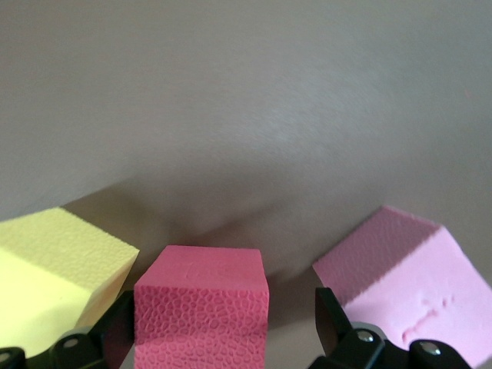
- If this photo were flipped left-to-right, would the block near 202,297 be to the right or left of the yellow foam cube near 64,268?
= left
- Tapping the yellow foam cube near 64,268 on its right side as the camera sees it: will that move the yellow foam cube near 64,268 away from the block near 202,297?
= yes
